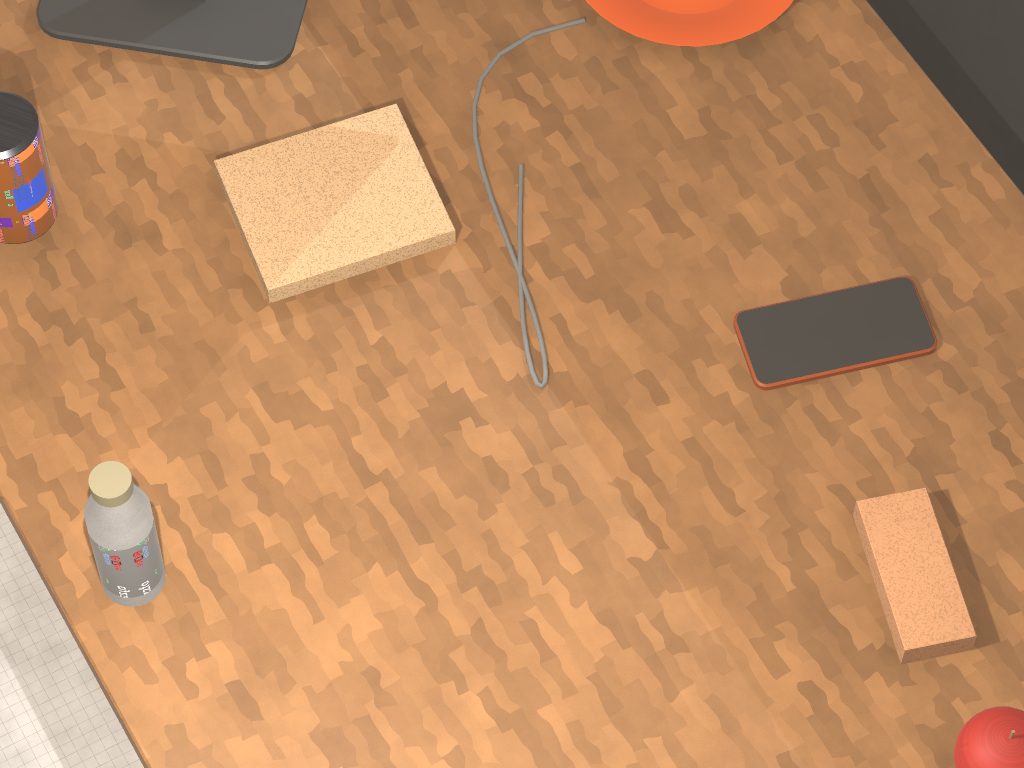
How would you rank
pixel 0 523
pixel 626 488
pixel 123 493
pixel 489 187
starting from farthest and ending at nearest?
1. pixel 0 523
2. pixel 489 187
3. pixel 626 488
4. pixel 123 493

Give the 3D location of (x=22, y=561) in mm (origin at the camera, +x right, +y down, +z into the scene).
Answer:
(-525, 190, 3002)

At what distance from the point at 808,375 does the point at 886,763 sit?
0.323m

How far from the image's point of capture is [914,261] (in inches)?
87.94

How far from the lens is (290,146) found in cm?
226.3

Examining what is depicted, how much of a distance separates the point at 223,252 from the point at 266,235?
4.1 cm

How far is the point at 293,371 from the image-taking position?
7.142ft

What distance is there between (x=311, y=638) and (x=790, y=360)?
434mm

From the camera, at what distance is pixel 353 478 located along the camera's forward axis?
2.128m

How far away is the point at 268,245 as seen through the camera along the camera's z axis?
2.213m

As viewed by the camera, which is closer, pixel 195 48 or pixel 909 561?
pixel 909 561

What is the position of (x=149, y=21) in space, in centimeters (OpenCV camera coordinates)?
(-30.3, -30.3, 234.1)

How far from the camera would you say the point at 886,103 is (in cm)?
231.4

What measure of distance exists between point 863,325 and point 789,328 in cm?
5.8

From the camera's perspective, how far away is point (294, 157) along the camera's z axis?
7.406ft

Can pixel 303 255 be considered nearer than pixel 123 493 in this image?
No

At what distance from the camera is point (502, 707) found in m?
2.031
